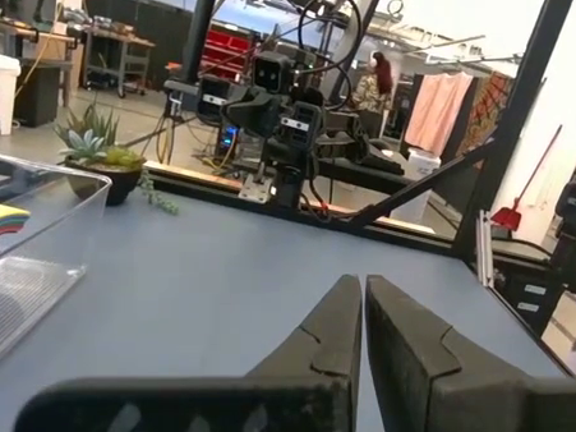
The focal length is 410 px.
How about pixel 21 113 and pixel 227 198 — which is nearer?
pixel 227 198

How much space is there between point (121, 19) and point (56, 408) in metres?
5.625

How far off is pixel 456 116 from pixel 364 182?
417.6 cm

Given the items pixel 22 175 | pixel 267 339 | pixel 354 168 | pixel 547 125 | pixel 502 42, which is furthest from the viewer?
pixel 502 42

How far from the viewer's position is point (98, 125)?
620 millimetres

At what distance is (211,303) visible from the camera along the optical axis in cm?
45.2

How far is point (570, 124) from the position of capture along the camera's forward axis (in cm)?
354.3

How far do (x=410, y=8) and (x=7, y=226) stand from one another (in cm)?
487.5

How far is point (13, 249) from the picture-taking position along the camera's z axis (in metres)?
0.281

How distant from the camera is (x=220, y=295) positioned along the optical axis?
0.470 m

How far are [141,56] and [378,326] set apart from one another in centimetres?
551.5

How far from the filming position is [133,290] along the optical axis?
44.4 cm

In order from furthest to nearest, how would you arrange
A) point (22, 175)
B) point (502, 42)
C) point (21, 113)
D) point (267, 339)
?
point (502, 42), point (21, 113), point (22, 175), point (267, 339)

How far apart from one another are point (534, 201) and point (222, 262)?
4.018 meters

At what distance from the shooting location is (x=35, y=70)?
12.539 ft

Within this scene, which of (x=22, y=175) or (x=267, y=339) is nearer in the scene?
(x=267, y=339)

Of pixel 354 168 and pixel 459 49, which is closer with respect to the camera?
pixel 354 168

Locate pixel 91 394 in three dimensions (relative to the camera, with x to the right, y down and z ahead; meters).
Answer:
(-0.017, 0.015, 0.037)

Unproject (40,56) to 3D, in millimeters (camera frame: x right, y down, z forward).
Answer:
(-2269, -1464, 4007)

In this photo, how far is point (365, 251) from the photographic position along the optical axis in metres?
0.702

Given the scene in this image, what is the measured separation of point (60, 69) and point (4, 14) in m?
0.578

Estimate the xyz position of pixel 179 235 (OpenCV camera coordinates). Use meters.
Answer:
(-0.150, 0.028, 0.594)

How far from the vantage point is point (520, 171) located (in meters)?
3.674
